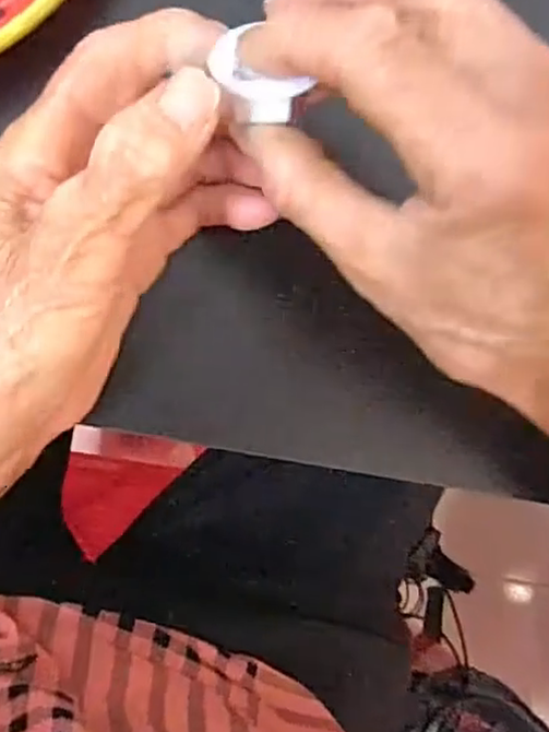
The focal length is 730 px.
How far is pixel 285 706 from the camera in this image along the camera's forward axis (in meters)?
0.40

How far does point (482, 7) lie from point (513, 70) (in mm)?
17

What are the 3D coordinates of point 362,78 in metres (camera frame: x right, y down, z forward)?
(0.020, -0.067, 0.166)

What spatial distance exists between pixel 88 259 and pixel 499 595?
3.933 ft

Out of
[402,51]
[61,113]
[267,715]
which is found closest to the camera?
[402,51]

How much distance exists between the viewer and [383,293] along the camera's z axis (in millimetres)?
202

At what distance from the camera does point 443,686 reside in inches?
28.46

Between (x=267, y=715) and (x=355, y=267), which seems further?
(x=267, y=715)

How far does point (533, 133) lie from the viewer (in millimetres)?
162

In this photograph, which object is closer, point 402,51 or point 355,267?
point 402,51

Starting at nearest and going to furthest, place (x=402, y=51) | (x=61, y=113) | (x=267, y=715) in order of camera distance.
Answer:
(x=402, y=51), (x=61, y=113), (x=267, y=715)

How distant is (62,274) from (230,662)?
0.933ft

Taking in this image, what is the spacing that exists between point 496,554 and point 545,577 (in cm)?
7.9

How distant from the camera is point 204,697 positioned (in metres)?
0.35

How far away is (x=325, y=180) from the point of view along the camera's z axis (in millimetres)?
199

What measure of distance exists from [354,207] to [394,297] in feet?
0.09

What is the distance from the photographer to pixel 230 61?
194mm

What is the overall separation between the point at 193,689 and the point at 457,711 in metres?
0.45

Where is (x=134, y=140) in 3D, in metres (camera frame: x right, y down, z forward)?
(-0.035, -0.056, 0.173)

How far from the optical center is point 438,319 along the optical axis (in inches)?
7.76

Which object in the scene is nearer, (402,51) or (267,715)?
(402,51)

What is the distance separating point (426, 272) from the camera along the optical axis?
0.620 ft

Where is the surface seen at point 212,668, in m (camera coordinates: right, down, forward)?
(-0.033, 0.152, 0.381)
